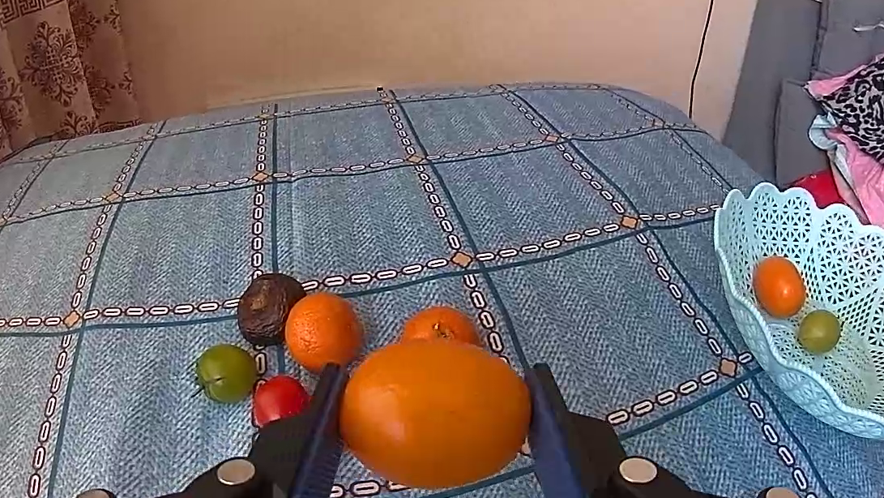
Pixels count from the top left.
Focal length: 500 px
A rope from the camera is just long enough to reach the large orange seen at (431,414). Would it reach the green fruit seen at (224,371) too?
no
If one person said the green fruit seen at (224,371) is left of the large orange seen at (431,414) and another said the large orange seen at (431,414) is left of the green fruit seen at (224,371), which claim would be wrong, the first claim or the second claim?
the second claim
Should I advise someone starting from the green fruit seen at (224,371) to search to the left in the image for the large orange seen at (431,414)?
no
